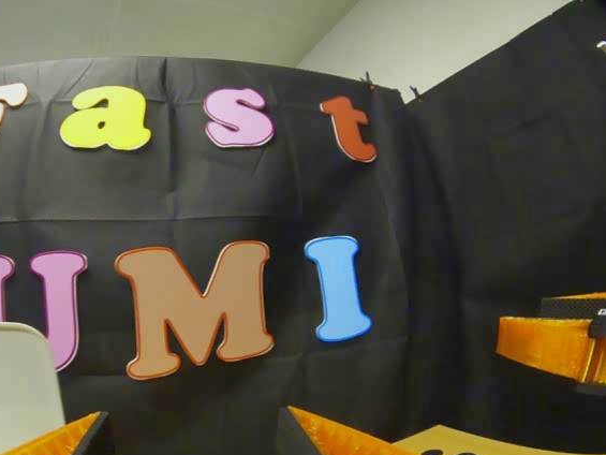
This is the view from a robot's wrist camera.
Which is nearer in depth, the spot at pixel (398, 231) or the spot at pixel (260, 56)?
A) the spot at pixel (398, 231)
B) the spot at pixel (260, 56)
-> A)
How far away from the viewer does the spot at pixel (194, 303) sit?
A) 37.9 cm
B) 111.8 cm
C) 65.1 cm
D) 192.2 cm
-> C)
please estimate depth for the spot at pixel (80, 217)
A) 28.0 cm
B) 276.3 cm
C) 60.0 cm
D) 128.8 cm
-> C)
